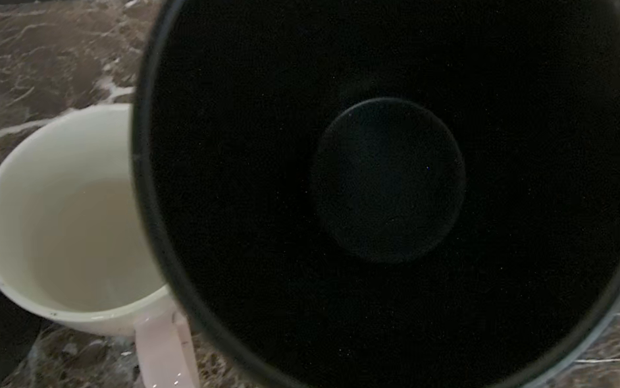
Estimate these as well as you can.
The distance from the camera to pixel (166, 269) is 2.9 inches.
Checking pixel (18, 219) against pixel (322, 380), the farther from the camera turns out to be pixel (18, 219).
The segment joining pixel (18, 219) and pixel (166, 269) has a length of 5.8 inches.
Along the camera's viewing axis, pixel (123, 385) is 10.4 inches out.
In this image, the depth of pixel (119, 161) is roughly 8.6 inches.
